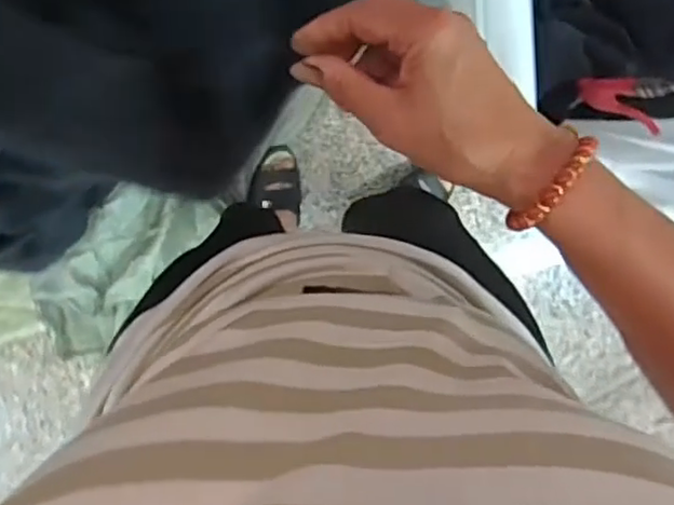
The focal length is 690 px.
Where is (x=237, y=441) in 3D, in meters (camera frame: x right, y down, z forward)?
(-0.035, 0.062, 0.244)

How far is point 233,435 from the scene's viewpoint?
246 mm

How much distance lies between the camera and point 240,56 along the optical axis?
0.489 m

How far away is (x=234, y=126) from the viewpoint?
0.513 m

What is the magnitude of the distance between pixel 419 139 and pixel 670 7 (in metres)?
0.934

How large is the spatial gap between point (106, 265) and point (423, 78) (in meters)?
1.110

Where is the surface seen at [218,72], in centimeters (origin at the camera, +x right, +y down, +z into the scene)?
(-8.7, -13.2, 48.0)

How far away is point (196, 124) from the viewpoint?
485 mm

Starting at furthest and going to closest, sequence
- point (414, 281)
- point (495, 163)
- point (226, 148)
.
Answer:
point (226, 148), point (414, 281), point (495, 163)

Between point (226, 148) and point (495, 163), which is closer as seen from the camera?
point (495, 163)

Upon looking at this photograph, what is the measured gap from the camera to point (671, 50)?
3.566ft

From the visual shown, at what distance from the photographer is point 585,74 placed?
39.02 inches

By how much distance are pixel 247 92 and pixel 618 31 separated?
72.5cm

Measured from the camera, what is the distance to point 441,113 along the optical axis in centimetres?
31.5

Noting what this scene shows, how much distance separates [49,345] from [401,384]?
1.220 meters

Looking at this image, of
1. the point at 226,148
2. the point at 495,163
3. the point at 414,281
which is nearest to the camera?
the point at 495,163

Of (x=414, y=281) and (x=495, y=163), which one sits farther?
(x=414, y=281)

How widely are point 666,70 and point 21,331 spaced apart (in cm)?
123.3

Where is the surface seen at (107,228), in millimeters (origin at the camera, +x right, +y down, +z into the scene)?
(-445, -48, 1292)

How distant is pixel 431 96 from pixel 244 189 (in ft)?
3.244

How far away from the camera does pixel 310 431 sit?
9.88 inches

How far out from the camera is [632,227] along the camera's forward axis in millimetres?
318
